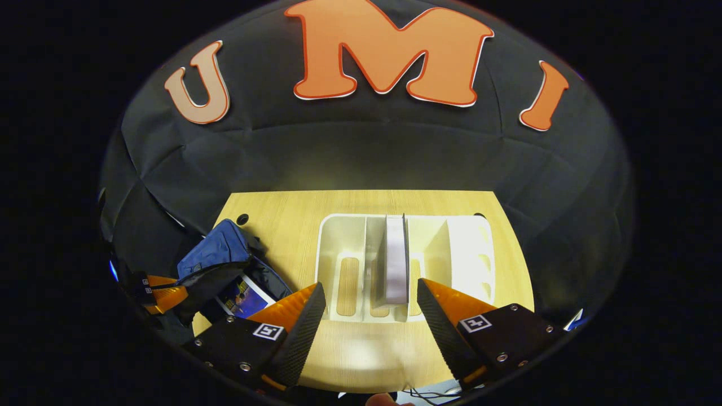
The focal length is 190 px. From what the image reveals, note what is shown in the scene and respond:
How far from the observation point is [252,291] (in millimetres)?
346

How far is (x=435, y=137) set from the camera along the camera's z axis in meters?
0.38

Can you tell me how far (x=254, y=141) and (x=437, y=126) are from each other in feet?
1.52

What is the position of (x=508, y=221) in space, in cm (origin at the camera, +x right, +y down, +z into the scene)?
(55.9, 6.1, 52.7)

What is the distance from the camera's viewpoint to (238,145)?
0.40 metres

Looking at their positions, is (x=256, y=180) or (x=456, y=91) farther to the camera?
(x=256, y=180)

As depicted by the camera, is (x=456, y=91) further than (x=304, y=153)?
No

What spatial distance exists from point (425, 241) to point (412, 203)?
201mm

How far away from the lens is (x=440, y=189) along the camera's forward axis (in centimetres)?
61.2

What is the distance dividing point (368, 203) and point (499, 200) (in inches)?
24.10

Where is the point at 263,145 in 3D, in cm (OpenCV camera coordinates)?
(-27.0, -18.9, 41.2)

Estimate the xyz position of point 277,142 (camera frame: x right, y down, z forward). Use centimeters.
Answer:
(-22.3, -19.3, 40.9)

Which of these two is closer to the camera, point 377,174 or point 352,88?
point 352,88

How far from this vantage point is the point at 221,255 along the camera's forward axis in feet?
1.14

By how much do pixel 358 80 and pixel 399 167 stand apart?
0.31 m

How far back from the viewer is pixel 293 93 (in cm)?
27.6

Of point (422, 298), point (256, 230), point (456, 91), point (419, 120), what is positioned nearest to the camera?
point (422, 298)

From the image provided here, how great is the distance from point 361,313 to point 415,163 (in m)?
0.47

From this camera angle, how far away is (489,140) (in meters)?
0.36

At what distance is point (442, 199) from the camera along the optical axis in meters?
0.59

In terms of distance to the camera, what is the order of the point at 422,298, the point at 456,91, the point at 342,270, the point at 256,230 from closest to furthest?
the point at 422,298 → the point at 456,91 → the point at 342,270 → the point at 256,230

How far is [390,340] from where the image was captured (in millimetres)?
318

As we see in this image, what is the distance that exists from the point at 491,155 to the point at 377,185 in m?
0.38
